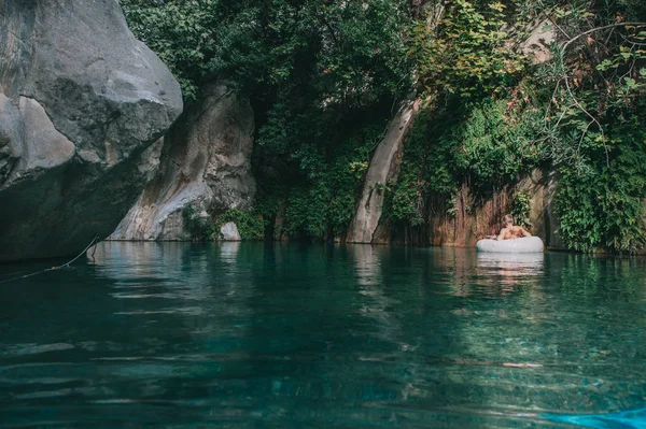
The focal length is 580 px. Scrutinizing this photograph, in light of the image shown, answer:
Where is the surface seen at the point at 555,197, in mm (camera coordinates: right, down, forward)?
(6491, -482, 16203)

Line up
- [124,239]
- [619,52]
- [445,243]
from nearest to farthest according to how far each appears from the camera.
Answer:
[619,52]
[445,243]
[124,239]

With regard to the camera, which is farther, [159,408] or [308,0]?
[308,0]

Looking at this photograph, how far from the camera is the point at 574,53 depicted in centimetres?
1706

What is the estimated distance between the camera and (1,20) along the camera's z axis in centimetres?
800

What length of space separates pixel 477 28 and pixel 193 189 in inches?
551

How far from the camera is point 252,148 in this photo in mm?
28172

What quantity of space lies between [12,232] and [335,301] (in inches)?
261

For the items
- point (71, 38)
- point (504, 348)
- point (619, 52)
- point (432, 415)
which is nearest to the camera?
point (432, 415)

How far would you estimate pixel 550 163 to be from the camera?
17047mm

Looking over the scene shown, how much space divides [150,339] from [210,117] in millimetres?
24449

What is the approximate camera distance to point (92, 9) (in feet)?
32.0

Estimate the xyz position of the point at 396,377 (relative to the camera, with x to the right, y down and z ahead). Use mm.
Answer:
(348, 773, 2734)

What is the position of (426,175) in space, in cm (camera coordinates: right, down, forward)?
(363, -135, 2023)

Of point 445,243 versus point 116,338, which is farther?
point 445,243

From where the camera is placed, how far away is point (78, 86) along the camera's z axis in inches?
352

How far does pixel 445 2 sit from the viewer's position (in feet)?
70.0

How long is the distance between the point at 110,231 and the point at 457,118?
39.9 feet

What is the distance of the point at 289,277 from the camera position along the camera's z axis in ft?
25.5

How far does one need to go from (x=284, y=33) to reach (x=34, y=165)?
1690 centimetres

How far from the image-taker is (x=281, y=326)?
4090 mm

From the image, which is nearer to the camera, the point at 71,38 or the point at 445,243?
the point at 71,38

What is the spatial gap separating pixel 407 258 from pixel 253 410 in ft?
33.3
